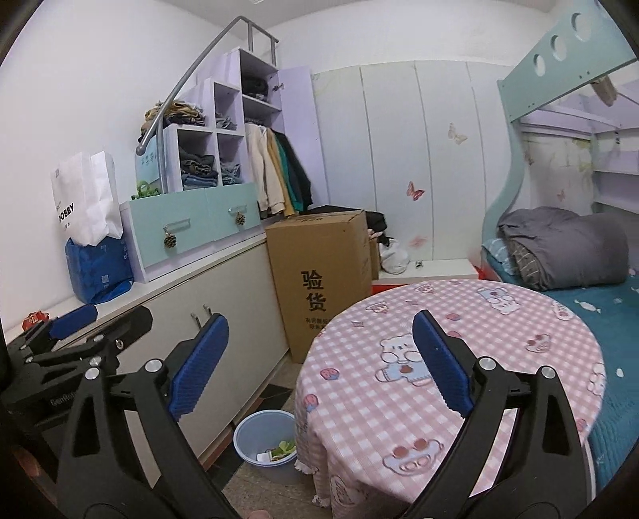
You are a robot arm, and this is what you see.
Does the camera see the spot at pixel x=453, y=290 at a greater distance than the spot at pixel x=457, y=79? (yes/no)
=> No
What's the distance from my viewpoint to the spot at pixel x=419, y=248 in meters? Reply in plain English.
=> From the lens, the spot at pixel x=419, y=248 is about 1.65 metres away.
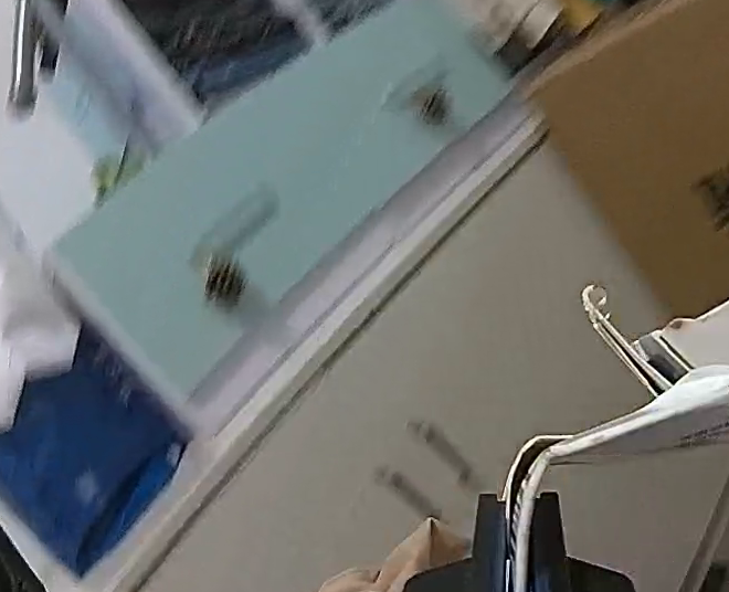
Does the camera see the spot at pixel x=349, y=42 at a greater distance than the spot at pixel x=399, y=419? (yes/no)
=> Yes
What's the distance from my viewpoint to the spot at pixel x=525, y=580 in meters? Reply in plain English.
=> From the lens, the spot at pixel x=525, y=580 is about 0.10 metres away.
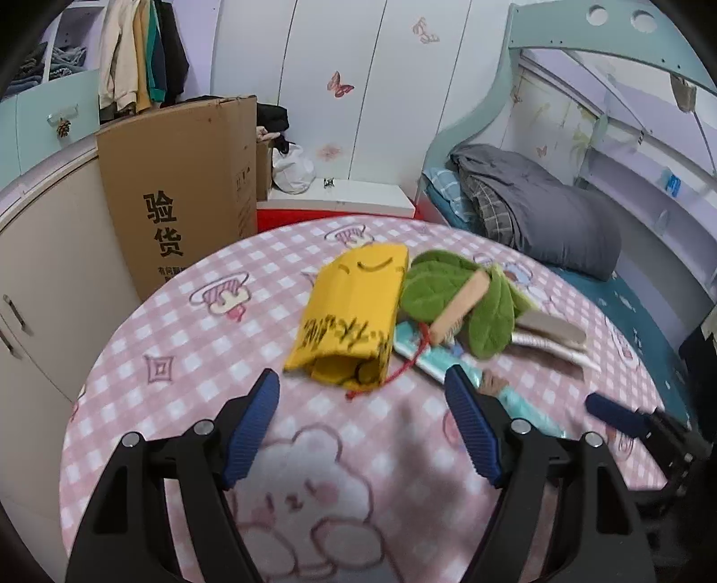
Does the camera see the spot at pixel x=537, y=293 at a greater distance than the spot at pixel x=515, y=447? (yes/no)
=> Yes
What's the distance from my viewpoint to the spot at pixel x=476, y=253 in meters? Reply in plain English.
=> From the lens, the spot at pixel x=476, y=253 is about 0.30 metres away.
